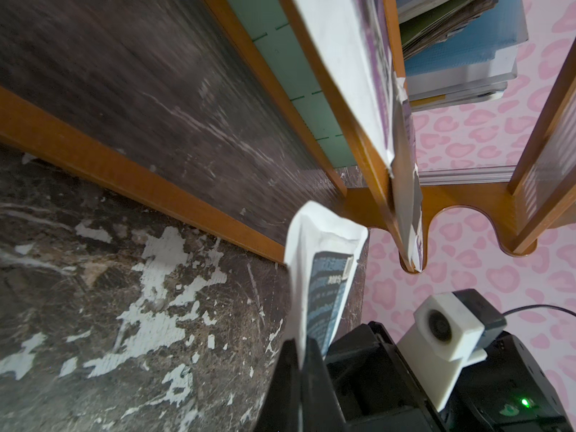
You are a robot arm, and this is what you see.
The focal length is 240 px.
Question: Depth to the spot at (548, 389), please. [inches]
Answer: Approximately 6.9 inches.

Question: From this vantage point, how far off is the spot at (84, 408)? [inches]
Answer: Close to 6.3 inches.

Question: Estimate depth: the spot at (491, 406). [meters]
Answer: About 0.180 meters from the camera.

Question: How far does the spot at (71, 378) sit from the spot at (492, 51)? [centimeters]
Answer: Estimated: 42.9 centimeters.

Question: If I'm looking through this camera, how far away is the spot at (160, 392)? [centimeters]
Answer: The depth is 19.8 centimeters.

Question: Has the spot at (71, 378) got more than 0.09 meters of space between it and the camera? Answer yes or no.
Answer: Yes.

